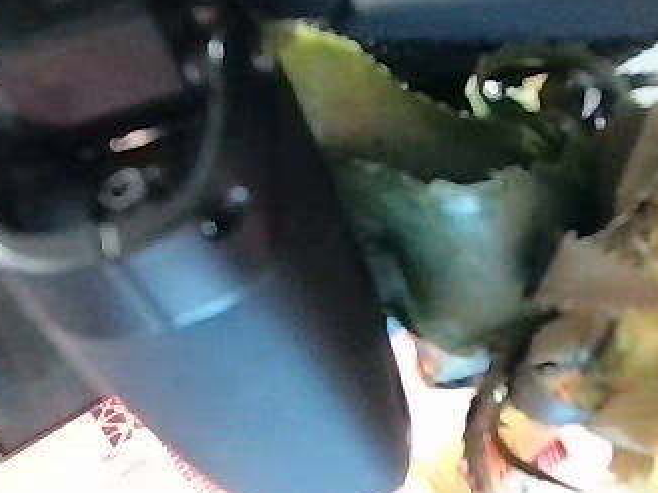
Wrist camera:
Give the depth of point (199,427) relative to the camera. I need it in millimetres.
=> About 77 millimetres.
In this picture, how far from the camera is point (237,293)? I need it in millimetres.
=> About 60 millimetres.
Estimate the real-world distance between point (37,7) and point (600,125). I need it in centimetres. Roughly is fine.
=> About 8 centimetres.
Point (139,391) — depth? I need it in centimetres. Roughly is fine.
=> About 7 centimetres.
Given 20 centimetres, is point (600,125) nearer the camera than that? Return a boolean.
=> True
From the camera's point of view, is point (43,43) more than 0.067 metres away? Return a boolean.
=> False
